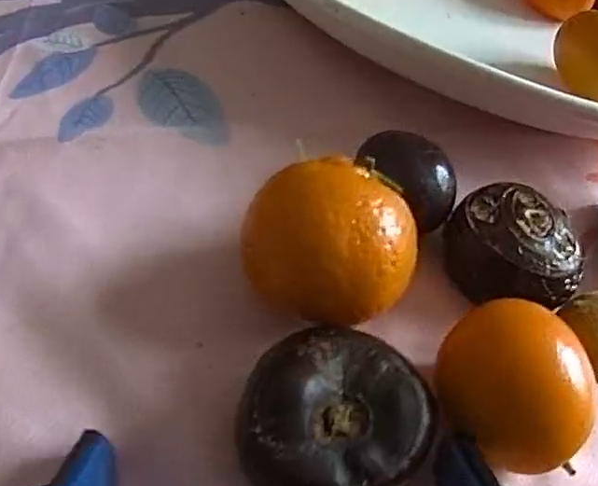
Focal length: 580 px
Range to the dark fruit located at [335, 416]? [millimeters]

107 millimeters.

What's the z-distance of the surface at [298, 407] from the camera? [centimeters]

10.7 centimeters.

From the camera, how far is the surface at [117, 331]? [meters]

0.133 meters.

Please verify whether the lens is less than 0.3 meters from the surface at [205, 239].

Yes.

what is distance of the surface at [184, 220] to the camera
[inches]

6.1 inches.

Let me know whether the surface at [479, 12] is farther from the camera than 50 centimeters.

No.

